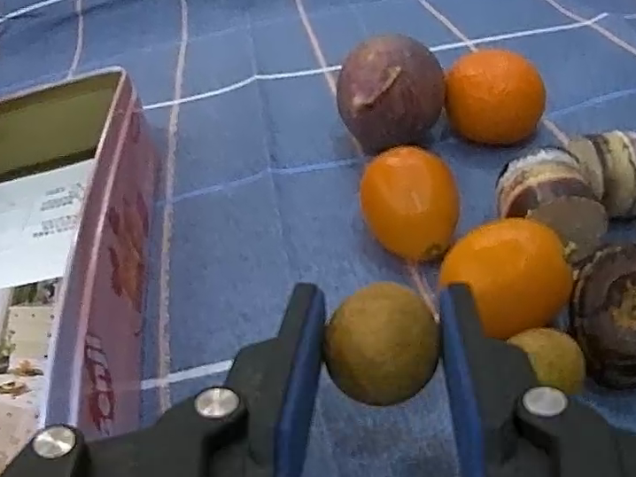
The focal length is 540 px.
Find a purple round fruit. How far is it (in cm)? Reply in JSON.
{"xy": [388, 91], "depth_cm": 21.2}
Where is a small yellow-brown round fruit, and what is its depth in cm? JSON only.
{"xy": [381, 340], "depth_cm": 10.5}
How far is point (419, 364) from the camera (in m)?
0.106
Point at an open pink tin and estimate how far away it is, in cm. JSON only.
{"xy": [112, 266], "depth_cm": 15.4}
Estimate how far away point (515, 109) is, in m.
0.224
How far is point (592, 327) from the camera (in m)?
0.138
